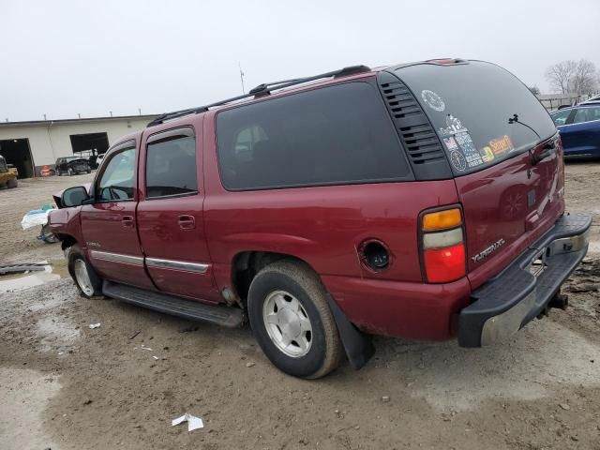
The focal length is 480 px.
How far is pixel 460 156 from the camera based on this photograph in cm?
244

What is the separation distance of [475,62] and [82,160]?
38.4 meters

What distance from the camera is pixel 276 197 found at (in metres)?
2.92

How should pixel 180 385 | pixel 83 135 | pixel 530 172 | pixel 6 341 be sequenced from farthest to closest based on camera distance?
pixel 83 135, pixel 6 341, pixel 180 385, pixel 530 172

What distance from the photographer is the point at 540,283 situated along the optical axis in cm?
286

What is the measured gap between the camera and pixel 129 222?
414 cm

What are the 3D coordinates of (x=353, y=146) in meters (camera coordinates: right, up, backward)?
(0.29, 0.43, -2.60)

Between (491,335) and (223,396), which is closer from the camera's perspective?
(491,335)

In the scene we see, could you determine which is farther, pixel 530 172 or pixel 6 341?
pixel 6 341

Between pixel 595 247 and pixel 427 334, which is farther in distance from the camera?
pixel 595 247

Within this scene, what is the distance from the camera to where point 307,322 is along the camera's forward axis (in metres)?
3.04

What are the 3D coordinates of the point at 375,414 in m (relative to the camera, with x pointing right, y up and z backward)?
(0.44, -1.11, -2.79)

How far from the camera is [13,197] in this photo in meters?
22.1

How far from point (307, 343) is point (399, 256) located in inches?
40.8

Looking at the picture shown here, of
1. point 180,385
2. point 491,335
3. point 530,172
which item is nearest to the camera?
point 491,335

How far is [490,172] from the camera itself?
2.54m

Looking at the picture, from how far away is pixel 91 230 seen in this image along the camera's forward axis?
15.8ft

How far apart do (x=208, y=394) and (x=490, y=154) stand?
2358 millimetres

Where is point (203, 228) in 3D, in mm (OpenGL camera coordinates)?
(-686, -23, -3408)

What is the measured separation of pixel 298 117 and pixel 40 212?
9646mm

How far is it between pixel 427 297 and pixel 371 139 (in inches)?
34.2

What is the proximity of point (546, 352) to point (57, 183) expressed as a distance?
30678 mm

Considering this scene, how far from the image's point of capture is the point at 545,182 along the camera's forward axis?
10.2 ft
